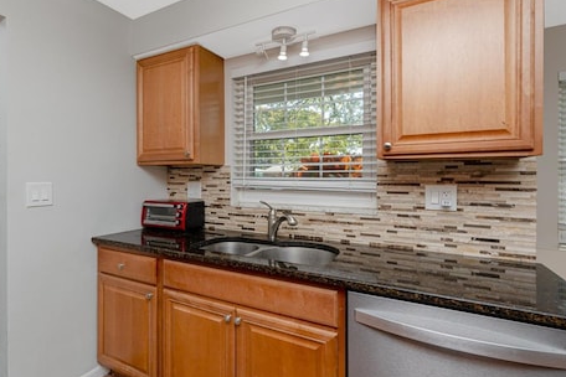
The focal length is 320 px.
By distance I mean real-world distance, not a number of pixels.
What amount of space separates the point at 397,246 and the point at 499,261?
0.43 m

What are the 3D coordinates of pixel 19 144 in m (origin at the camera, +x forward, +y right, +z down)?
(1.48, -1.35, -0.23)

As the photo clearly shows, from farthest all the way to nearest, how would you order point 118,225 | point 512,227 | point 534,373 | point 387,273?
point 118,225 → point 512,227 → point 387,273 → point 534,373

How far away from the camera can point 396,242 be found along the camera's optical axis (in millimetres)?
1824

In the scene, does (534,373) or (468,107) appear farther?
(468,107)

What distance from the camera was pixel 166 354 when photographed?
164 cm

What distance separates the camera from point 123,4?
1.97 metres

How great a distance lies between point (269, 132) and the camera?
228 centimetres

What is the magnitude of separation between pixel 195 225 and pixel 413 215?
1363 mm

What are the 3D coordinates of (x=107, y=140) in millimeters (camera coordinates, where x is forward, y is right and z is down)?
(1979, -1162, -314)

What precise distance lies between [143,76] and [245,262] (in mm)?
1600

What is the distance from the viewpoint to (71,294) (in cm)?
174

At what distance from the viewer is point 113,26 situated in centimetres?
202

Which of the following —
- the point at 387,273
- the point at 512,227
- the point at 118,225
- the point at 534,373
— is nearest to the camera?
the point at 534,373

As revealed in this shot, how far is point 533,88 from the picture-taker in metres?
1.34

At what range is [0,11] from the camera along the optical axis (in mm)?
1418

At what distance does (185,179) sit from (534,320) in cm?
212

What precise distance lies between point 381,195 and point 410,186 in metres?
0.15

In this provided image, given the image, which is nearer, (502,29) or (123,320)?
(502,29)

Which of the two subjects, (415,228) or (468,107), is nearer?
(468,107)

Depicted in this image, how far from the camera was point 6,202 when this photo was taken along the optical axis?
1.43 metres

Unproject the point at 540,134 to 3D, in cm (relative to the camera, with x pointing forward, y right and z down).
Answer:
(134, 93, -20)

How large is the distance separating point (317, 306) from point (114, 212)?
1.50m
